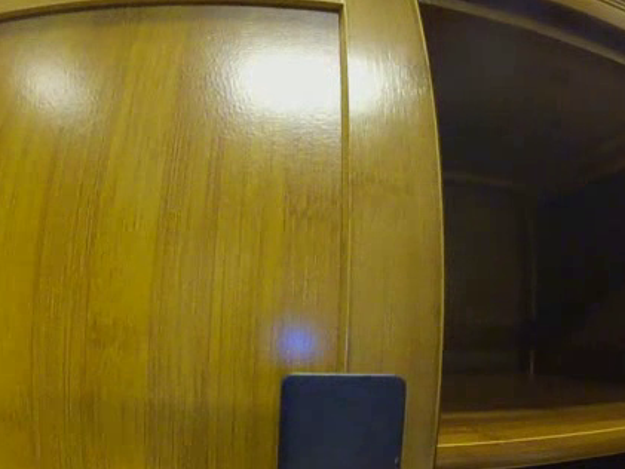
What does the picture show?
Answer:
It is a close-up of a glossy wood-grained cabinet with a door panel on the left, a dark open compartment on the right, and a dark rounded block at the bottom edge.
Checking: how far is the spot at pixel 251,330 from my camera right now (centimeters)?
Answer:
14.3 centimeters.
Tell me if the spot at pixel 426,199 is beyond 40 centimeters from the camera.
Answer:
No.
Please tell me the depth of the spot at pixel 134,407 as seen from the camera. (in centimeters)
Answer:
13.1 centimeters.
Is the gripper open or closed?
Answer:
It isn't possible to tell from this photo, since a pair of gripper fingers can't be clearly seen.
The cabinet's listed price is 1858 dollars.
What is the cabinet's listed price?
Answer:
The listed price is 1858 dollars.
What's the camera depth reading for the wooden shoe cabinet at 98,269 (centimeters)?
Answer:
14.1 centimeters.
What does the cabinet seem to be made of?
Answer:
It seems to be made of wood, or something with a wood-grain finish.
